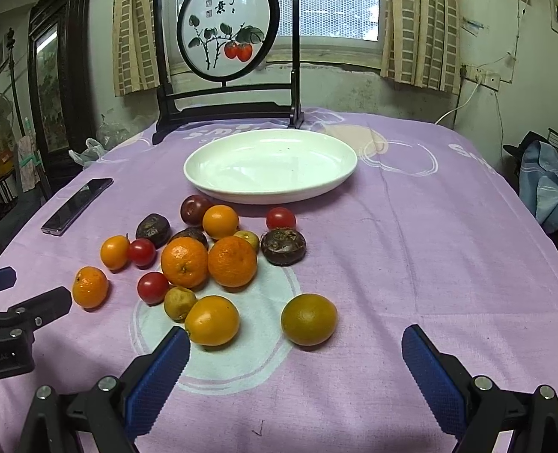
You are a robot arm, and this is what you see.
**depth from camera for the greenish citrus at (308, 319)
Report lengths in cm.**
Around 16.8 centimetres.

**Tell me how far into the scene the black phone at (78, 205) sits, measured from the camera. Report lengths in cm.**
Around 36.8 centimetres.

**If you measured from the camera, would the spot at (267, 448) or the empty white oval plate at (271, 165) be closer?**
The spot at (267, 448).

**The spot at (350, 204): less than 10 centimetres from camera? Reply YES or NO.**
NO.

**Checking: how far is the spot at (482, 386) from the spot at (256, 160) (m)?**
Around 0.430 metres.

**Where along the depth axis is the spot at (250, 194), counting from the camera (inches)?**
Around 11.3 inches.

